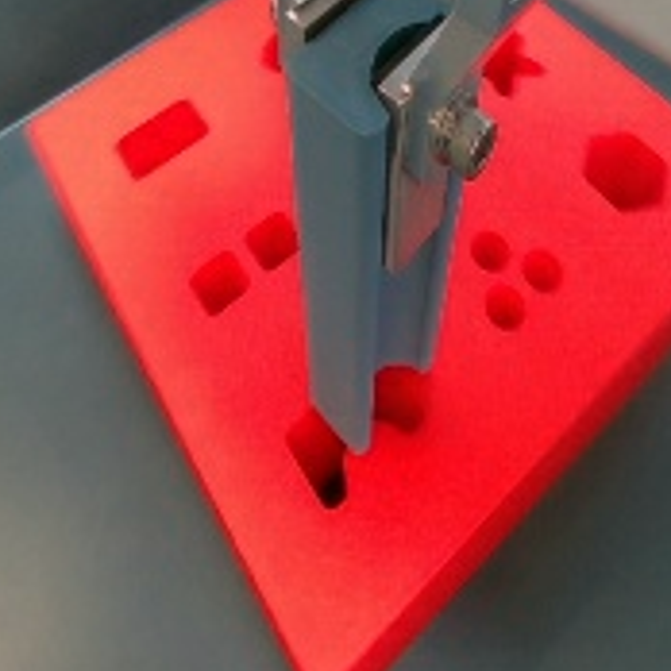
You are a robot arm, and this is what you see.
1. Compare the depth of the point at (113, 491) and the point at (391, 241). Which is farther?
The point at (113, 491) is further.
2. Compare the depth of the point at (341, 25) and the point at (406, 437). Which is farther?
The point at (406, 437) is further.
3. Compare the depth of the point at (52, 225) and the point at (487, 221). Which is farther?
The point at (52, 225) is further.
4. Work out how far the point at (113, 491) is from the point at (487, 221).
About 17 centimeters apart.
5. Tell me how far into the scene the point at (395, 295) sits, measured from the camera.
Maybe 17 centimeters.
